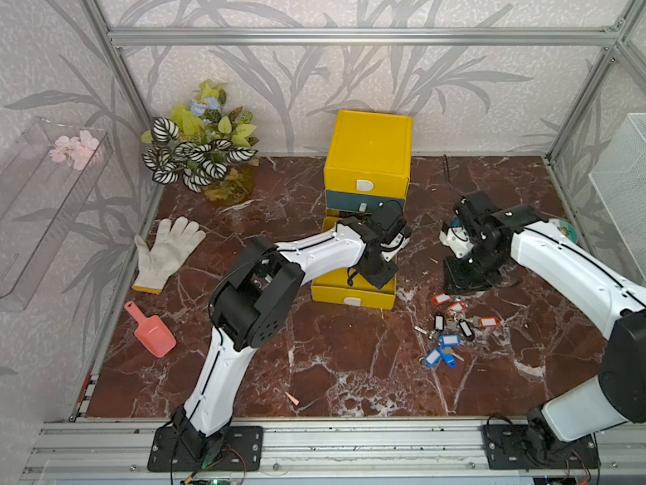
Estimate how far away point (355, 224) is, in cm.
73.5
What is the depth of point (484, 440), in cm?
75.2
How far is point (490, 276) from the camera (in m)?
0.717
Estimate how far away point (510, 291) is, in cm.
95.8
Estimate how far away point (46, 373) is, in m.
0.789
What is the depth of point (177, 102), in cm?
111.5
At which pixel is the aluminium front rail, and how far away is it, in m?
(629, 449), 0.764 m
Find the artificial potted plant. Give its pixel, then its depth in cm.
(207, 145), 88.0 cm
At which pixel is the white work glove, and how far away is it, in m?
(175, 240), 1.038 m
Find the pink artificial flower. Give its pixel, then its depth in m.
(78, 149), 0.783 m
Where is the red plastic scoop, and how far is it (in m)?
(151, 331), 0.889 m
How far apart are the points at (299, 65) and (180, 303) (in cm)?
64.2
